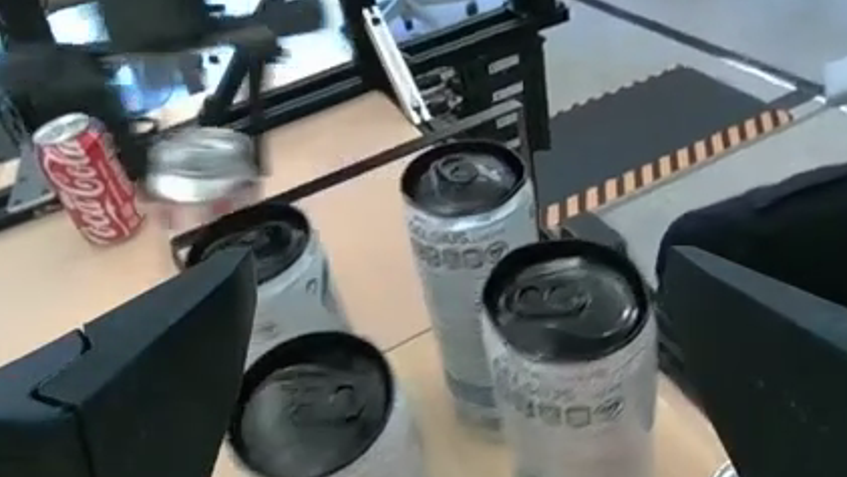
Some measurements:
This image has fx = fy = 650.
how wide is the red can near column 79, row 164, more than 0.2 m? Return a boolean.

False

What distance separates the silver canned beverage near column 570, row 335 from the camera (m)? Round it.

0.20 m.

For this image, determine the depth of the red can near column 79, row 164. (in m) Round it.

0.61 m.

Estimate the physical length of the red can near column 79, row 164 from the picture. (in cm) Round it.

14 cm.

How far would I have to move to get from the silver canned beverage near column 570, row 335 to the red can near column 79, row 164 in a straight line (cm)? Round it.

54 cm.

